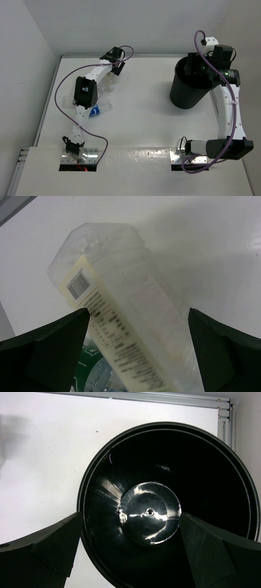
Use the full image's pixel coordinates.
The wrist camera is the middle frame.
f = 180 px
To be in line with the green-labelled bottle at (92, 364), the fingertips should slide 6.5 centimetres left.
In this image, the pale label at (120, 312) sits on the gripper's left.
